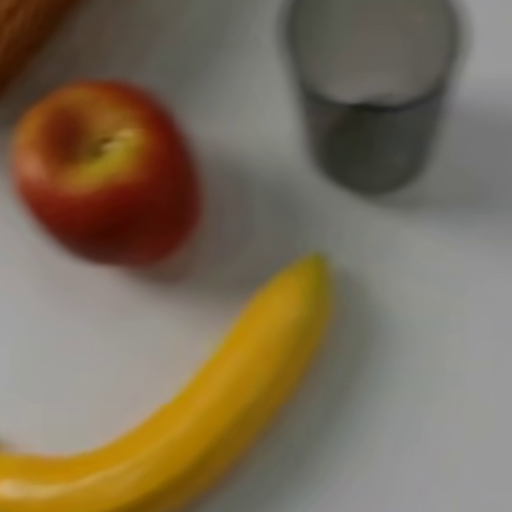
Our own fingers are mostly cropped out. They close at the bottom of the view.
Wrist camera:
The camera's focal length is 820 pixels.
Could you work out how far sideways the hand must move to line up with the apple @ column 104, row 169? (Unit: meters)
Left 0.066 meters.
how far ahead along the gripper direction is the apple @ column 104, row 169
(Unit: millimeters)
Approx. 229 millimeters.
